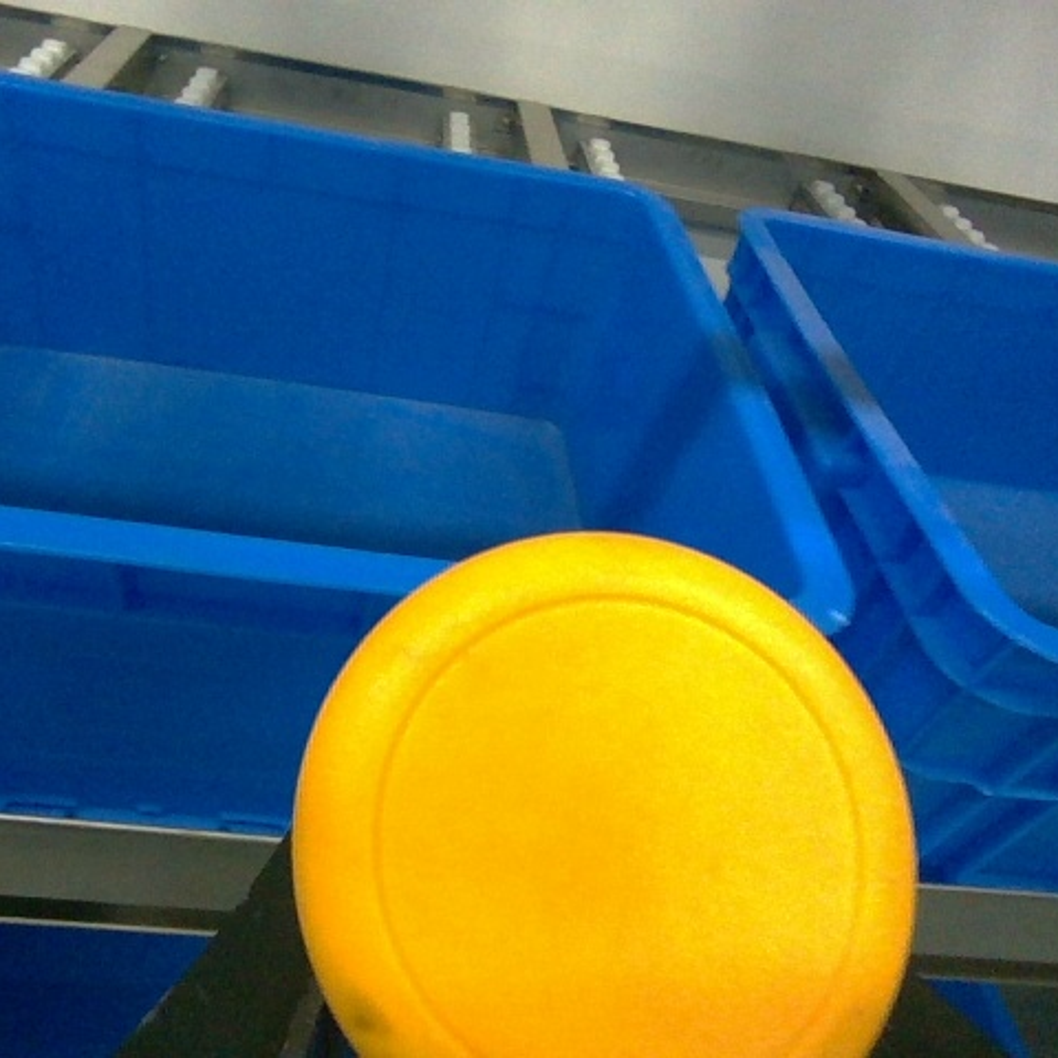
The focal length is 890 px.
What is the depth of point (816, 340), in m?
0.400
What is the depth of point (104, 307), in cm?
52.8
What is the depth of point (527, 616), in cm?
6.5
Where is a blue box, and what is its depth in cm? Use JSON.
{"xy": [42, 532], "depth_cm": 22.7}
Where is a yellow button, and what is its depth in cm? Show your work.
Location: (605, 805)
Edges: (296, 794), (907, 794)
Size in the image = 907 - 296 = 611 px
Real size ≈ 4.5 cm
Depth = focal length × real size / size in the image = 890 × 4.5 / 611 = 6.6 cm
